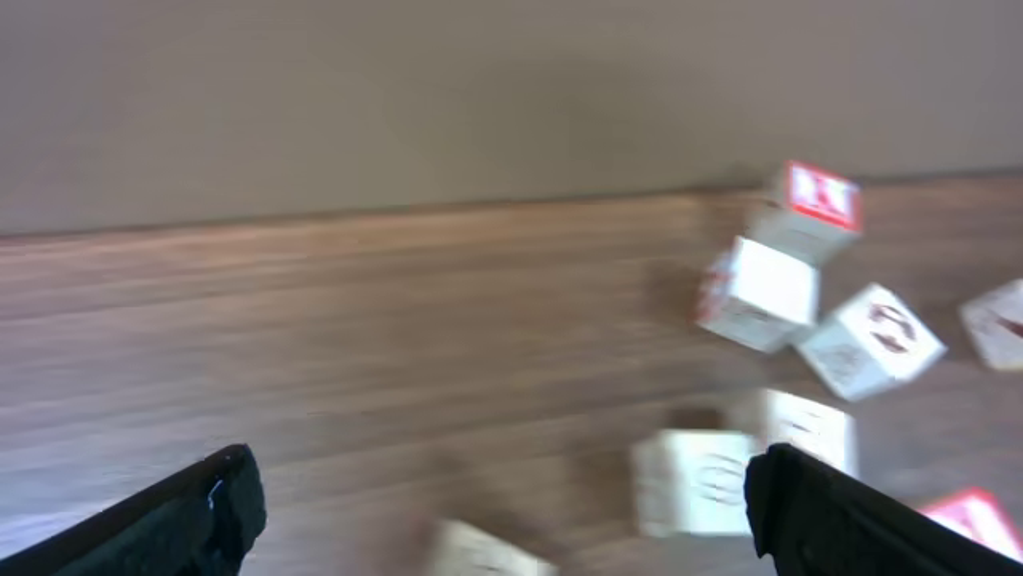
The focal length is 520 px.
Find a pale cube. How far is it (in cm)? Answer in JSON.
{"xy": [871, 349], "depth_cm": 20.4}
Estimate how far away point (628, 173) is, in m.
0.245
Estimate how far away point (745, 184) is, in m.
0.272
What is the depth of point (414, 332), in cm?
20.8
